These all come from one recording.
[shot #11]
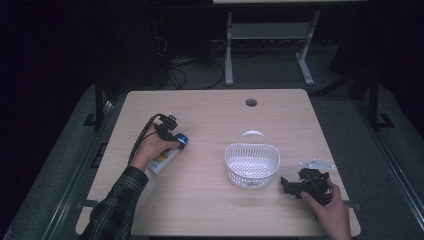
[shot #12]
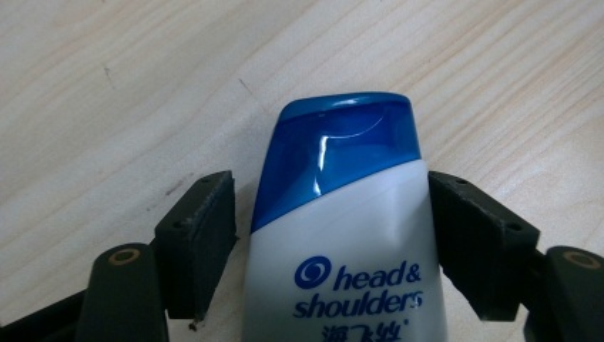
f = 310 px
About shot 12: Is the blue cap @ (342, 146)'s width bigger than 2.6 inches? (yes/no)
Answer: no
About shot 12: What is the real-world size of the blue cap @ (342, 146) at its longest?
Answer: about 1.8 inches
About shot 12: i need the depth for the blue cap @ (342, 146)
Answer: about 3.3 inches
